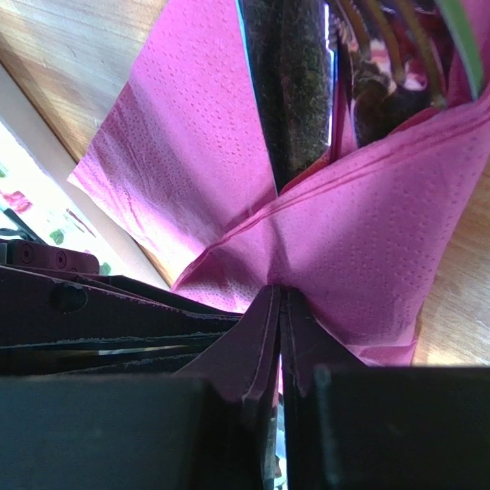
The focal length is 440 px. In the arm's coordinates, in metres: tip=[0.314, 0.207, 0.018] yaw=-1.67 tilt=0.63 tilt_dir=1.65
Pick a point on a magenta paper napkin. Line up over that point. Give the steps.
Magenta paper napkin: at (344, 239)
Spot straight below the gripper: (291, 279)
Gap right in the image ≈ 0.018 m
Gap up in the image ≈ 0.048 m
Image right, in the arm's axes = (cos(yaw), sin(yaw)) = (cos(-1.67), sin(-1.67)) = (-0.099, -0.995)
Image up, in the arm's axes = (-sin(yaw), cos(yaw)) = (0.995, -0.099)
Move = gap right × image right + gap up × image up = 0.018 × (-0.099, -0.995) + 0.048 × (0.995, -0.099) = (0.046, -0.023) m
Target = tip + move = (0.314, 0.207) + (0.046, -0.023) = (0.360, 0.184) m
Distance to move = √(0.046² + (-0.023)²) = 0.051 m
Lined up before the move (within 0.02 m)? 0.051 ≥ 0.02, so no
